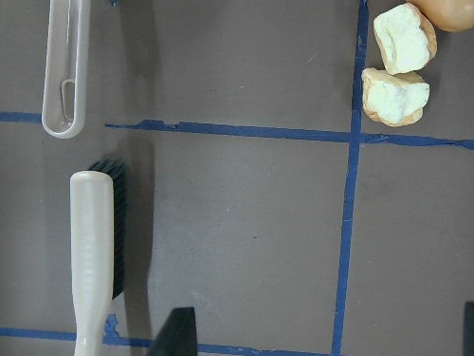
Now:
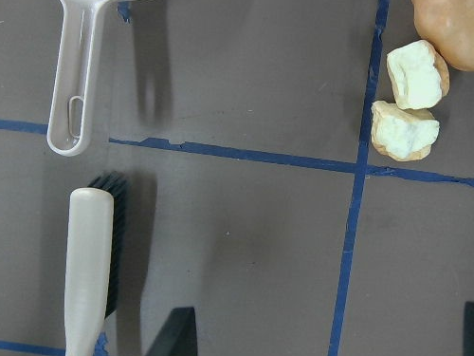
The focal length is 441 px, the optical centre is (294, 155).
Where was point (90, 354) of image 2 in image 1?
[101, 335]
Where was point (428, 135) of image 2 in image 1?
[419, 98]
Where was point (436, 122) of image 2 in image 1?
[426, 85]
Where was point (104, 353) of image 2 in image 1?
[115, 334]
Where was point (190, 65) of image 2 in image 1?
[179, 45]
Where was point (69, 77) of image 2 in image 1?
[60, 61]
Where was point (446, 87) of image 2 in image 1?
[434, 49]
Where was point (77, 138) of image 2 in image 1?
[71, 120]
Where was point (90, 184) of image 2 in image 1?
[89, 168]
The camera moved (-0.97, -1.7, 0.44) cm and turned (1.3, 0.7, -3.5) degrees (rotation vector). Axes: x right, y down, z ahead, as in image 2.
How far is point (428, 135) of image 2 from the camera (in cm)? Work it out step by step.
In image 1: (419, 98)
Lens distortion: small
Corrected for the turn = (419, 98) rotated by (-1.3, -0.7, 3.5) degrees = (416, 116)
Shift in y = 116 − 135 = -19 px
Pixels from centre = 116 − 155 = -39 px
Depth = (focal length × move down − pixels from centre × move ahead) ÷ shift = (441 × (-1.7) − (-39) × 0.44) ÷ (-19) = (-749.7 − (-17.16)) ÷ (-19) = -732.54 ÷ (-19) = 38.6 cm
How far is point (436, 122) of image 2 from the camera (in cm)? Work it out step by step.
In image 1: (426, 85)
Lens distortion: small
Corrected for the turn = (426, 85) rotated by (-1.3, -0.7, 3.5) degrees = (423, 103)
Shift in y = 103 − 122 = -19 px
Pixels from centre = 103 − 155 = -52 px
Depth = (focal length × move down − pixels from centre × move ahead) ÷ shift = (441 × (-1.7) − (-52) × 0.44) ÷ (-19) = (-749.7 − (-22.88)) ÷ (-19) = -726.82 ÷ (-19) = 38.3 cm
